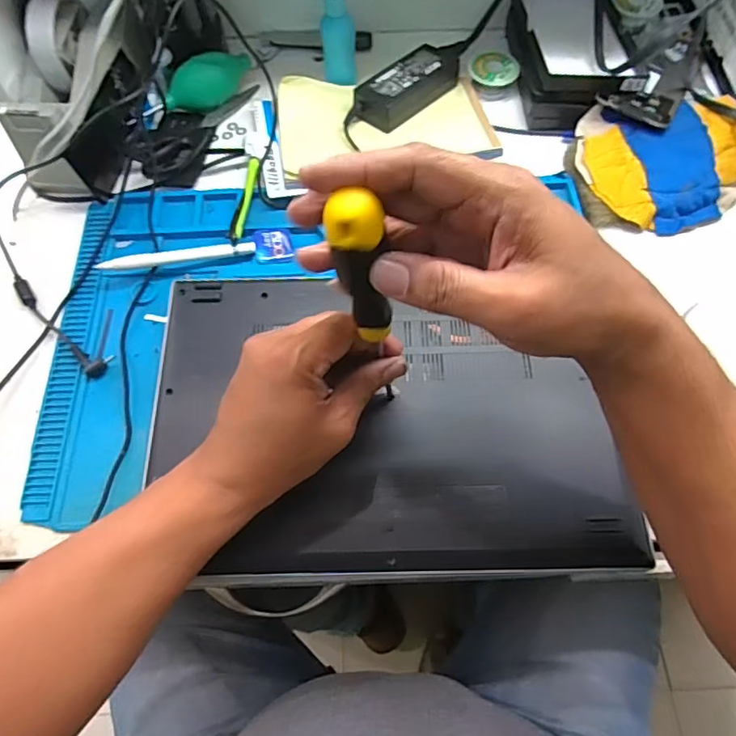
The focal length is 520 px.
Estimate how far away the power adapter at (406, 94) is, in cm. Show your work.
Opposite edges: (355, 118), (459, 53)
Real size ≈ 13.0 cm
Size in the image = √((459 - 355)² + (118 - 53)²) = 123 px
Distance = focal length × real size / size in the image = 520 × 13.0 / 123 = 55.0 cm
